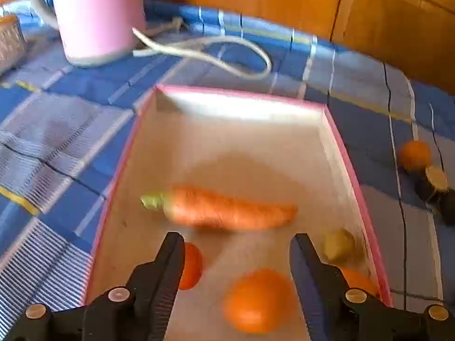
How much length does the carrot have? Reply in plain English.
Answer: The physical length of the carrot comes to roughly 11.2 cm.
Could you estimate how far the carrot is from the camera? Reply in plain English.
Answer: The carrot sits 19.2 cm from the camera.
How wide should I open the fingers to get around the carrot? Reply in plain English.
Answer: The estimated width of the carrot is 2.4 cm.
